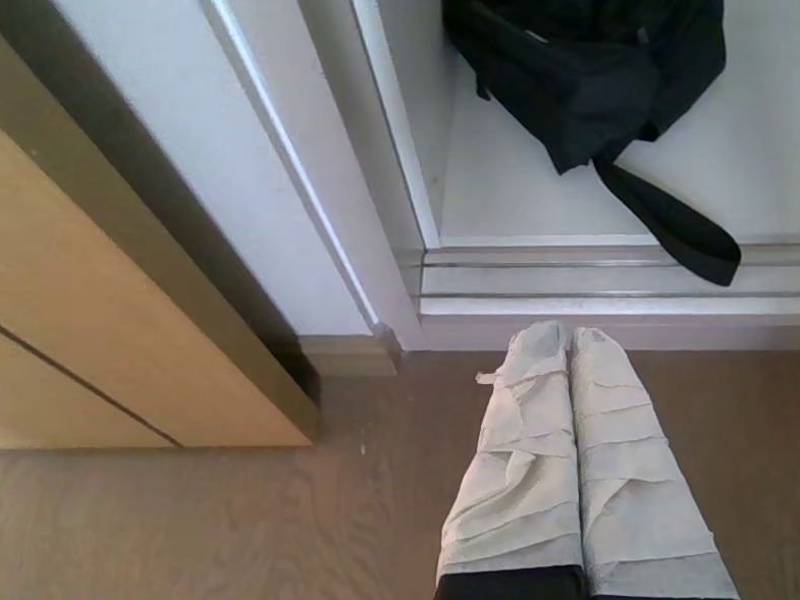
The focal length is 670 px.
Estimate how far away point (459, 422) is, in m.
0.736
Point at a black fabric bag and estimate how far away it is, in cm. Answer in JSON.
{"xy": [598, 67], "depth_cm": 70.4}
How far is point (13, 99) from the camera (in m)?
0.315
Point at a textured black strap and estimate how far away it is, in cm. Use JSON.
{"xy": [693, 237], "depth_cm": 70.7}
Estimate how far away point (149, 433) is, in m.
0.681
